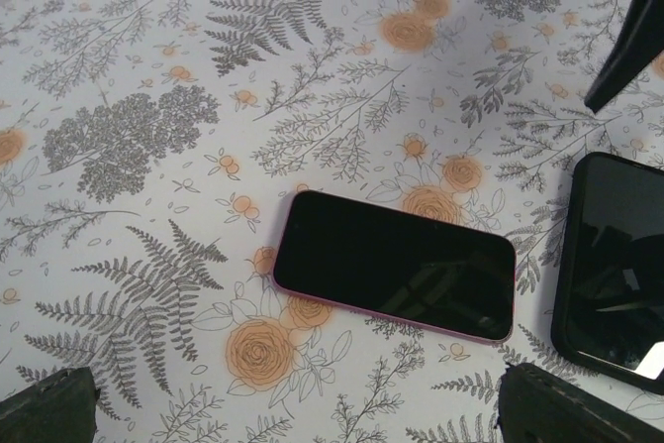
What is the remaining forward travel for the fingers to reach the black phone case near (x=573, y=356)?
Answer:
0.123 metres.
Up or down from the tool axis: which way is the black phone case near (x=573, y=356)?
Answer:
Down.
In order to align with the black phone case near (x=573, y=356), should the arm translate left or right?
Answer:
Right.
